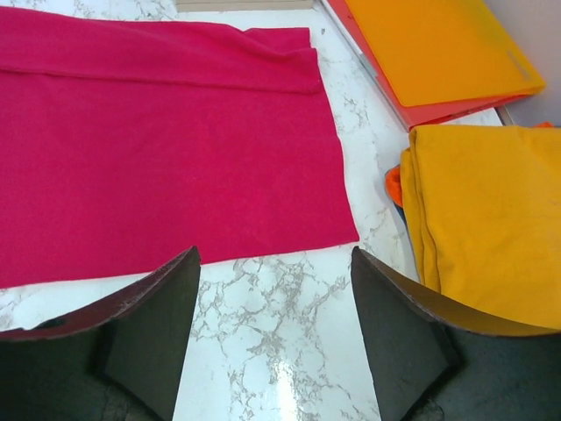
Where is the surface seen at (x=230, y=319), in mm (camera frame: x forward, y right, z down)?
(322, -46, 102)

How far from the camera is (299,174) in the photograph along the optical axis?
0.391m

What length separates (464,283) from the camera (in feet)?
1.011

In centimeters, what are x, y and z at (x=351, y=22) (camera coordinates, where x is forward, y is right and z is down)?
(48.9, 10.5, -27.2)

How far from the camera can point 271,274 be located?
1.129 ft

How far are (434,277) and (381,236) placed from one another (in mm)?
72

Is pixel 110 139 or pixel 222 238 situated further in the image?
pixel 110 139

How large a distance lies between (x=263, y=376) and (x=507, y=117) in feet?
1.603

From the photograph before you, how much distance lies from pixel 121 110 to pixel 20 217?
0.154 meters

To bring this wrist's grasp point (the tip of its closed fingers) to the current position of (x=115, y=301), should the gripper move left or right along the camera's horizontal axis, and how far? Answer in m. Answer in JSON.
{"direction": "left", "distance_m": 0.042}

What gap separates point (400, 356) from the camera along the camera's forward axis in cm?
9.2

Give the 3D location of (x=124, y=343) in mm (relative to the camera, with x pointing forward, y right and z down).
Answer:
(78, -36, 30)

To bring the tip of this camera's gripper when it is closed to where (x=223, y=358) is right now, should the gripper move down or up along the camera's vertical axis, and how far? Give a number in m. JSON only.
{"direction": "down", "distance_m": 0.112}

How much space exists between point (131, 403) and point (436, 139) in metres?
0.349

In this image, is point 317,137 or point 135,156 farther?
point 317,137

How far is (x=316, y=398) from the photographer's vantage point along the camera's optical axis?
304mm

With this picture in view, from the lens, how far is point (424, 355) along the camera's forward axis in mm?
77

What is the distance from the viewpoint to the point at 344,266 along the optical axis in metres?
0.358

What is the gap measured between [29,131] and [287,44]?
0.329 metres

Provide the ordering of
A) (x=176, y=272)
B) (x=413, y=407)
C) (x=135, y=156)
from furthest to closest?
(x=135, y=156) → (x=176, y=272) → (x=413, y=407)

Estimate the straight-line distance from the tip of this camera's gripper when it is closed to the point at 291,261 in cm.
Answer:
20.6

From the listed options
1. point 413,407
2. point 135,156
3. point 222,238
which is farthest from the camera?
point 135,156

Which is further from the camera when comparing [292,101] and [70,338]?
[292,101]

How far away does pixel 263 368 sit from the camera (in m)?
0.308

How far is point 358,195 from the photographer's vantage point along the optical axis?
0.394 metres

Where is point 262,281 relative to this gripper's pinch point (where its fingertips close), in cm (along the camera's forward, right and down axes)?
(19.1, -1.4, 4.8)

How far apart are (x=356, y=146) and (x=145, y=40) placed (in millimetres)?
297
